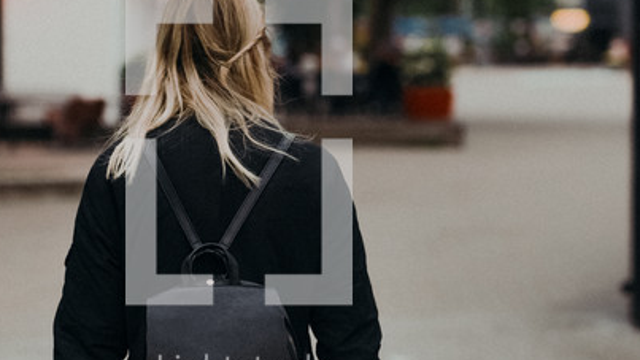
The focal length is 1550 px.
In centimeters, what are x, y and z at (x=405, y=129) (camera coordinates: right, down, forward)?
(142, -85, 2586)

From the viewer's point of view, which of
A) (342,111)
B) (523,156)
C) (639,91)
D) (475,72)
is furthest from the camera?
(475,72)

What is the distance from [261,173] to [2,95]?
2120 cm

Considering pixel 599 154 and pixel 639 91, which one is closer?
pixel 639 91

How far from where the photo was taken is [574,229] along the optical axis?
14492 millimetres

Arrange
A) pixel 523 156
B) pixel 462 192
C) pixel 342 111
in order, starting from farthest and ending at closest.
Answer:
pixel 342 111 → pixel 523 156 → pixel 462 192

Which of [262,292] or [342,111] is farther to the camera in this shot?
[342,111]

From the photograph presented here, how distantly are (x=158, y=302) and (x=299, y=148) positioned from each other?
37 cm

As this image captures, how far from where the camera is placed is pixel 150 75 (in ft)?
8.92

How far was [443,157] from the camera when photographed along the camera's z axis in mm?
23301

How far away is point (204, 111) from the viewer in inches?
104

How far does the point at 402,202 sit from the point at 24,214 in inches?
163

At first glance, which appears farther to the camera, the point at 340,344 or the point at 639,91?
the point at 639,91

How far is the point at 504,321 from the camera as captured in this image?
974cm

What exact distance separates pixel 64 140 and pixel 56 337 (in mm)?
20966

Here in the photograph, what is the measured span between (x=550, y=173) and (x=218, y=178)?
1807 cm

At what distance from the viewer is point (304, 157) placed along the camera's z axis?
8.78 feet

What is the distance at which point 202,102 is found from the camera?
2.64 metres

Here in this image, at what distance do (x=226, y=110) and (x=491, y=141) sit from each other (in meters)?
24.4

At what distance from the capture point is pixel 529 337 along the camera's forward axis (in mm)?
9225

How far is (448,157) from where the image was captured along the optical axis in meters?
23.3

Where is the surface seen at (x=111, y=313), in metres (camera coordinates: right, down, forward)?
(-0.36, 0.23, 2.70)

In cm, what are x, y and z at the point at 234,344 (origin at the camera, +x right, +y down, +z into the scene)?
(-14, 27, 253)
